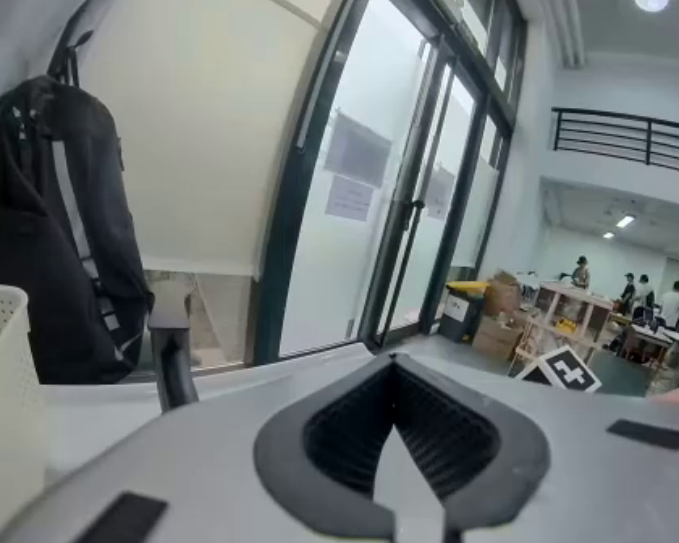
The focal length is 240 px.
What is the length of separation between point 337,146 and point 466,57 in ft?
4.684

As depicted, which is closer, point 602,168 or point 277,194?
point 277,194

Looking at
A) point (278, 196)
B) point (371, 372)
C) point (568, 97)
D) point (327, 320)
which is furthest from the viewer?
point (568, 97)

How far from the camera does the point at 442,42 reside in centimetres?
115.3

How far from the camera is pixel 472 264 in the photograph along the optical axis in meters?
2.633

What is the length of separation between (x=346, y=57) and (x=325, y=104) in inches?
11.06

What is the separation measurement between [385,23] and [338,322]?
1.837m

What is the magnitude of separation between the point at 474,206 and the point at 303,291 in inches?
77.04

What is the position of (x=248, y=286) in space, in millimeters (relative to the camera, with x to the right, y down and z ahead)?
(-434, 77, 1169)

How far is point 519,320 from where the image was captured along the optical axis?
1.850 meters

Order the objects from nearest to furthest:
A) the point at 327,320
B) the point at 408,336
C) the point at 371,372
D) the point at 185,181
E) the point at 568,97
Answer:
the point at 371,372 → the point at 185,181 → the point at 327,320 → the point at 408,336 → the point at 568,97

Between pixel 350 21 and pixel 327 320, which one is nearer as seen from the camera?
pixel 350 21

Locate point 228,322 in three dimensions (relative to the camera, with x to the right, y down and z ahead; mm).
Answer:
(-537, 250, 1177)

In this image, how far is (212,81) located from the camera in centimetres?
72.9

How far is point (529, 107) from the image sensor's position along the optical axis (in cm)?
205.7

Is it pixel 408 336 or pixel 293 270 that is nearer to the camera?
pixel 293 270

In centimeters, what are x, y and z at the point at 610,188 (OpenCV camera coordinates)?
(382.7, -110.1, 206.5)

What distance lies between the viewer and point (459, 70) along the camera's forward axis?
136.9 centimetres

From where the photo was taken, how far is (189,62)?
25.75 inches

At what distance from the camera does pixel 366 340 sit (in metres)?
1.734

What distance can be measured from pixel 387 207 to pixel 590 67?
4.791 m

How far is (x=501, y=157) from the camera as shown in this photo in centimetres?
233.0

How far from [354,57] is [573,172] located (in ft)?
12.312
